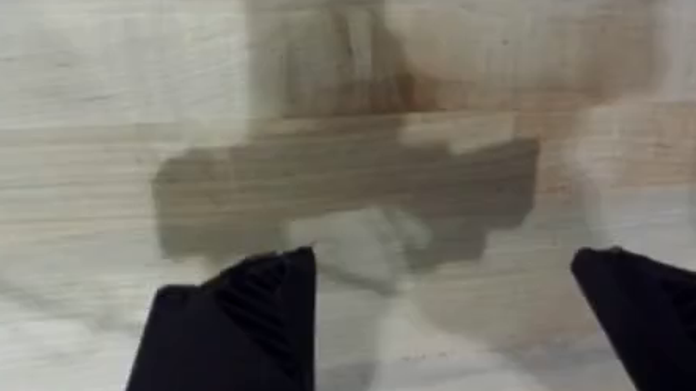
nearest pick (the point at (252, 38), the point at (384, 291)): point at (252, 38)
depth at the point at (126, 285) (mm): 266
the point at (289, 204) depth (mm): 274
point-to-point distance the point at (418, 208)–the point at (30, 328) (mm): 197
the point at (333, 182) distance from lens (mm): 276
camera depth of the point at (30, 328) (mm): 261
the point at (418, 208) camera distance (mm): 292
